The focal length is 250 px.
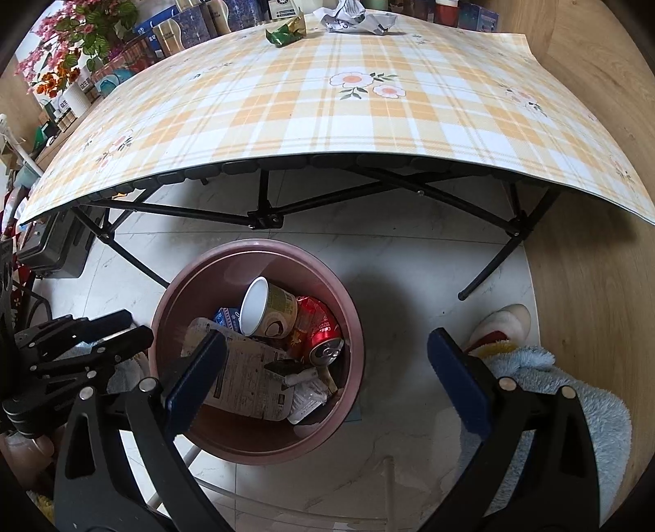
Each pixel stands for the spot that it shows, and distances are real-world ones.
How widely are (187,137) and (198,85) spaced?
5.38 inches

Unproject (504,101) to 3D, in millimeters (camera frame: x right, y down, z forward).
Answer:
(176, -160, 165)

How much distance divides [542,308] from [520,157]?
0.636 meters

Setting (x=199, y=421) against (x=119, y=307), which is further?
(x=119, y=307)

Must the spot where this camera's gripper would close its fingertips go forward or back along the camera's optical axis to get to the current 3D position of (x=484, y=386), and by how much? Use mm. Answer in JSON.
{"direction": "back", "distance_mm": 67}

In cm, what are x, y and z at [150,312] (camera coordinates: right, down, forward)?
(-55.6, 15.6, 63.4)

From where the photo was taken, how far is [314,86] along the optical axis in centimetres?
17.8

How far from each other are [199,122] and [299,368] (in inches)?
12.06

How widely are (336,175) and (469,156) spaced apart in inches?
27.35

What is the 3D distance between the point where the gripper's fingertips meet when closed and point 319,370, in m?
0.234

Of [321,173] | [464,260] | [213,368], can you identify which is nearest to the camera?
[213,368]

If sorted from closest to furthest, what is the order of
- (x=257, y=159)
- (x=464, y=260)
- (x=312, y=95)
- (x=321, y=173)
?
(x=257, y=159) → (x=312, y=95) → (x=464, y=260) → (x=321, y=173)

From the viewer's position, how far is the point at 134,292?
26.27 inches

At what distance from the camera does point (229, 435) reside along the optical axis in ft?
0.750

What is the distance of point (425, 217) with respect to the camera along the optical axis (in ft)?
2.274

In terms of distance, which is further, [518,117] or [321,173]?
[321,173]

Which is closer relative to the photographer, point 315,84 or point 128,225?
point 315,84

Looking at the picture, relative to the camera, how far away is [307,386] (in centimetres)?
32.6

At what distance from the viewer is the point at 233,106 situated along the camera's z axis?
177mm

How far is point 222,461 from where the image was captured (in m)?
0.447

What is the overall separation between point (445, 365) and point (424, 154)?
0.372 ft

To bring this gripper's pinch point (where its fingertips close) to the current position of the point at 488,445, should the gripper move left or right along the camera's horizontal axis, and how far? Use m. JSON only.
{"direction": "right", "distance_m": 0.039}

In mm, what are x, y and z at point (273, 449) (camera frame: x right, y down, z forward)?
(-57, 193, 204)

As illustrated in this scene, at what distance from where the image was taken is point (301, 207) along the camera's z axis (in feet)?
1.073

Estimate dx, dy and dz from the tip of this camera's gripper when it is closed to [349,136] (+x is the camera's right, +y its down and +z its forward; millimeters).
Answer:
(12, -113, 11)

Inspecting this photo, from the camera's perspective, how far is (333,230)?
2.291ft

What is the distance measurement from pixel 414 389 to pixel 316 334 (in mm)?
349
